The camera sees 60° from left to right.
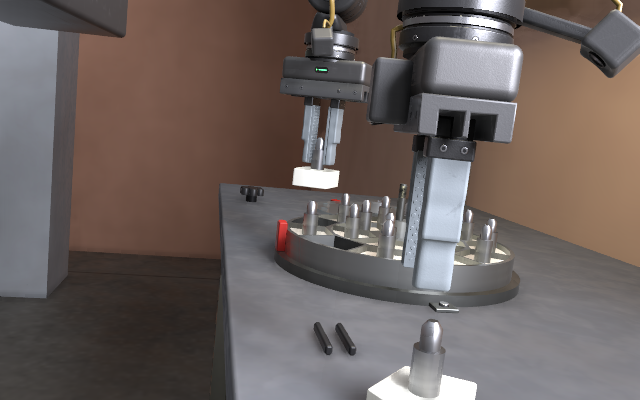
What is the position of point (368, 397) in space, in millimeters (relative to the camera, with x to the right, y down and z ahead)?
(27, 110, 311)

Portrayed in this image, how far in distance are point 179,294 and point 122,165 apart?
1.139 meters

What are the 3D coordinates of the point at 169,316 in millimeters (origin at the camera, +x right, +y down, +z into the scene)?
(-750, 581, 2774)

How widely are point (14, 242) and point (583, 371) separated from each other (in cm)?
291.0

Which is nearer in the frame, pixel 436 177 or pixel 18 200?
pixel 436 177

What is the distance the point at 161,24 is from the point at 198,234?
4.719 ft

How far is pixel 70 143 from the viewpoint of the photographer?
3.066 m

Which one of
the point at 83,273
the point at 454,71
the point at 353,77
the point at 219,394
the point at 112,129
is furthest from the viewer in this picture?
the point at 112,129

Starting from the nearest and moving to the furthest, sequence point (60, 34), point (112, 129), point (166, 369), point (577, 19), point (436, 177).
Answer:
point (436, 177) → point (577, 19) → point (166, 369) → point (60, 34) → point (112, 129)

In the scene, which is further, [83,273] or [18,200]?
[83,273]

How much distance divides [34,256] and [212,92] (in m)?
1.593

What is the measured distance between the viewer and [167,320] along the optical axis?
2.719 meters

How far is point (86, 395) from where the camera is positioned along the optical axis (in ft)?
6.380

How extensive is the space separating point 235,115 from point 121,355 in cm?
200.3

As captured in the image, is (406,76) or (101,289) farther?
(101,289)

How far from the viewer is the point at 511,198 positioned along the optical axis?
1.360 metres

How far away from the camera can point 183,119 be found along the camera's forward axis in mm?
3795

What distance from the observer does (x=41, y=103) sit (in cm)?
269.9

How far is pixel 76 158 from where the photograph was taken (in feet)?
12.160

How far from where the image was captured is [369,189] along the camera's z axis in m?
2.570

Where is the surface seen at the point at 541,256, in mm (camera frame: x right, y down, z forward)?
(348, 89, 874)

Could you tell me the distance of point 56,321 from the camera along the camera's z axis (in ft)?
8.398

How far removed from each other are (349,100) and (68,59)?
103.39 inches
